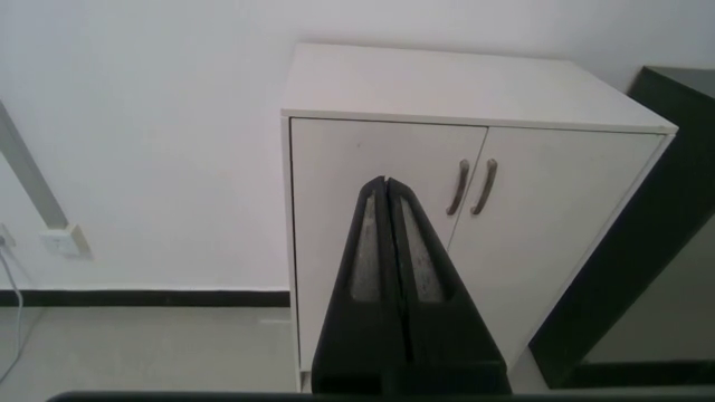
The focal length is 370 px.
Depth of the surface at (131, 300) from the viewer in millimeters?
916 millimetres

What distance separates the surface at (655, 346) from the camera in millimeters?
767 millimetres

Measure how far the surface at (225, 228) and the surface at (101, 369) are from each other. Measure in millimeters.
437 millimetres

